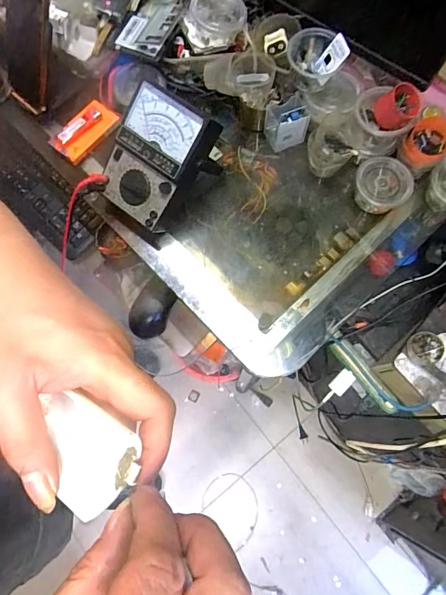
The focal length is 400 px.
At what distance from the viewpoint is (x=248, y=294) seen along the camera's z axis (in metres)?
0.57

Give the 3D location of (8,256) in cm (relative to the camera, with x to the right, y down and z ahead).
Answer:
(-12.0, -2.3, 22.5)

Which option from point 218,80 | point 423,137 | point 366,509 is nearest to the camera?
point 423,137

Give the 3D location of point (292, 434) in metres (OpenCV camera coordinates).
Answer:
(0.226, 0.446, 1.306)

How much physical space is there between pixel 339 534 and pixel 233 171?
1133mm

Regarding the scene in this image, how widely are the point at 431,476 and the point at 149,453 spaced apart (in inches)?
47.89

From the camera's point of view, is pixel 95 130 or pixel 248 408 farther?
pixel 248 408

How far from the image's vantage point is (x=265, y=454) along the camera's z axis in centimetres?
128.1

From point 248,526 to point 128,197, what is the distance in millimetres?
1112

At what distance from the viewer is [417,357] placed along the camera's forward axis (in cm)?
56.3

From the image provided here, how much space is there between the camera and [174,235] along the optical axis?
59.9cm

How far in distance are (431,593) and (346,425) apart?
0.67 m

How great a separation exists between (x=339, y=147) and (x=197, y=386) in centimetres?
94.6

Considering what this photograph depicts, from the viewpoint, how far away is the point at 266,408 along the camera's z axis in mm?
1319

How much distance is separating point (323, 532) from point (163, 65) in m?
1.31

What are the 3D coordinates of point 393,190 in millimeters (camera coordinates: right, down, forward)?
(246, -154, 579)

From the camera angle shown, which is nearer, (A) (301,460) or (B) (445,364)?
(B) (445,364)

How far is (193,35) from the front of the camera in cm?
61.2

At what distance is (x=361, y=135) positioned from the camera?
573 millimetres

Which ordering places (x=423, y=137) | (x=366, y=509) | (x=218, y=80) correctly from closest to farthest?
1. (x=423, y=137)
2. (x=218, y=80)
3. (x=366, y=509)

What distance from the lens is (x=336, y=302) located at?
2.301 feet

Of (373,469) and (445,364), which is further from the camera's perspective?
(373,469)

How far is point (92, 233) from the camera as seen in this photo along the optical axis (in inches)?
28.09
